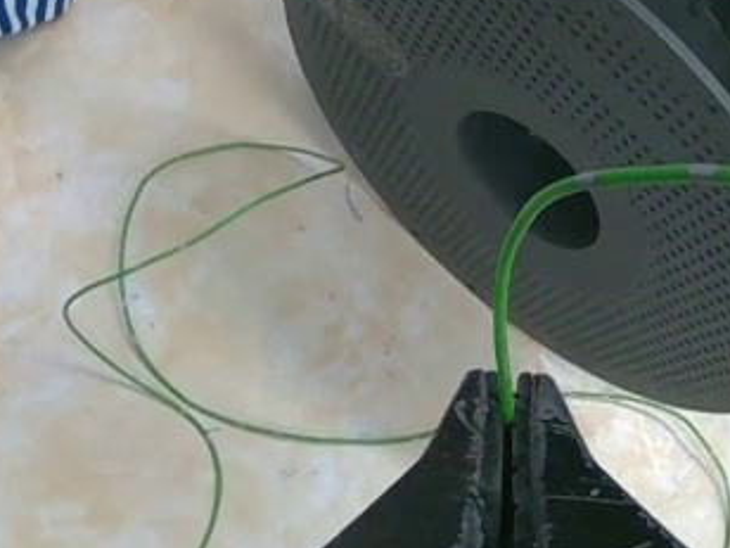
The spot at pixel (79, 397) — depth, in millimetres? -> The spot at pixel (79, 397) sits about 377 millimetres away.
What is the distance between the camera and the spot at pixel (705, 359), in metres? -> I'd say 0.269 metres.
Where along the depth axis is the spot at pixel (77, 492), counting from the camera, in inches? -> The spot at pixel (77, 492) sits about 14.5 inches away.
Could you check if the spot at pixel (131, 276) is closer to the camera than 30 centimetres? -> No.
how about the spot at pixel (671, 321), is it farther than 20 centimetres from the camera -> Yes.
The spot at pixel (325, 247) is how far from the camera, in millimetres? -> Roughly 403 millimetres from the viewpoint.
